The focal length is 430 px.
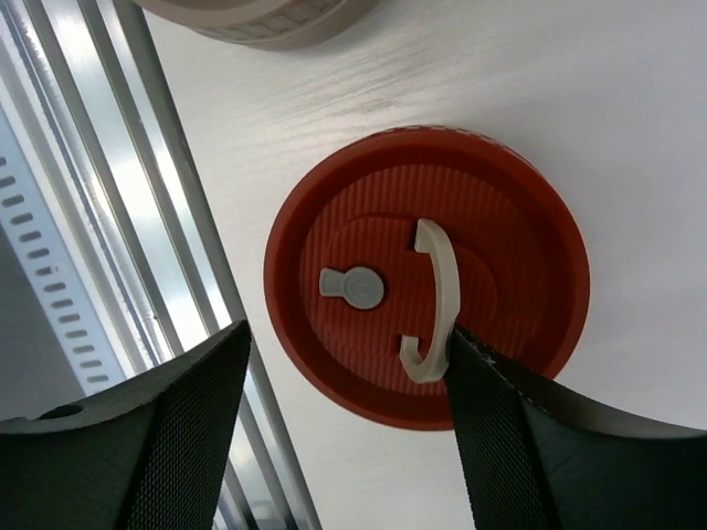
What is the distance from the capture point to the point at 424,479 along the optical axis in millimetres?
254

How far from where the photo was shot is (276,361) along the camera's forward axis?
25.1 cm

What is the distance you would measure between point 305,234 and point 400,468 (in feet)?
0.554

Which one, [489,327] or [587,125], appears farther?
[587,125]

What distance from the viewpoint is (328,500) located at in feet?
0.908

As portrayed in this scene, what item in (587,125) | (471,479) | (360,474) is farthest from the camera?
(360,474)

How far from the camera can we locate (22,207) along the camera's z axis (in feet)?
0.828

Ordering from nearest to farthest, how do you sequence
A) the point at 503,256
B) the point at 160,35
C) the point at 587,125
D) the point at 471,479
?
the point at 471,479 < the point at 503,256 < the point at 587,125 < the point at 160,35

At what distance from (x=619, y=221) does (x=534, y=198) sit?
0.247 ft

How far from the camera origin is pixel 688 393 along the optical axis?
20.4 centimetres

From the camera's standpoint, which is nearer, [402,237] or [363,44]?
[402,237]

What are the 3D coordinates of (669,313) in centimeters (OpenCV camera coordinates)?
(14.4, 2.0, 19.5)

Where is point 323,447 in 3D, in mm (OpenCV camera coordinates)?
(-18, 109, 263)

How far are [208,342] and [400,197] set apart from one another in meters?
0.078

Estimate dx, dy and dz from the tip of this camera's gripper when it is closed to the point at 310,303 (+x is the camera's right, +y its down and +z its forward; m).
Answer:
(-0.013, -0.007, 0.019)

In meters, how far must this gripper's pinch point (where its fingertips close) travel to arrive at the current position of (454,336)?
0.039

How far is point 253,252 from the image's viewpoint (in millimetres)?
232

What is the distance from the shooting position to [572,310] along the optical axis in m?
0.144

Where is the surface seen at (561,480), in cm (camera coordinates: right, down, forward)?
(3.2, 3.2, 6.5)

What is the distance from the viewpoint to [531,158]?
0.614 ft

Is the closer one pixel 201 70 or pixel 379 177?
pixel 379 177

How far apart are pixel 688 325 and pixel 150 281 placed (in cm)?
27.7

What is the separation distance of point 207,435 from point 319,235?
0.261 feet

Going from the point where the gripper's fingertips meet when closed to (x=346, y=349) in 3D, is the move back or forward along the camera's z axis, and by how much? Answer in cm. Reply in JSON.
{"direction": "forward", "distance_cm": 2.3}

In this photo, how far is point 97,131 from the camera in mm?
228

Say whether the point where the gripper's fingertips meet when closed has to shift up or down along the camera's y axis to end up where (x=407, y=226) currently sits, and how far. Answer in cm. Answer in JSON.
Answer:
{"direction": "up", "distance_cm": 3.4}

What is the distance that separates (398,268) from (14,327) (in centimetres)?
27.9
